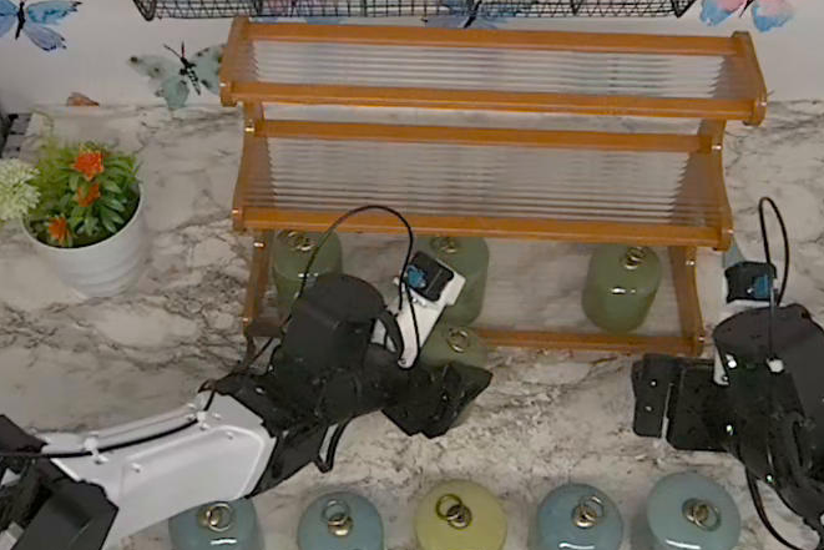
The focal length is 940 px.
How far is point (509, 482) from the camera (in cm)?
92.7
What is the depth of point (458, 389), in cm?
79.0
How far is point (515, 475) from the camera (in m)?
0.930
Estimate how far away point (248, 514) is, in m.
0.833
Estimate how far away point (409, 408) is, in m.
0.795
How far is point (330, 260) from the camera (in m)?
0.980
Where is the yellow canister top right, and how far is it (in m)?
(461, 533), 0.805 m
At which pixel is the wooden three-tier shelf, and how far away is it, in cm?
(567, 187), 116.5 cm
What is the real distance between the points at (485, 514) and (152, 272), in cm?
49.1
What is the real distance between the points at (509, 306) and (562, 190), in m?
0.184
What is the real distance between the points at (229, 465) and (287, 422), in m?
0.055
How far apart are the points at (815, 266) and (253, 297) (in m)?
0.648
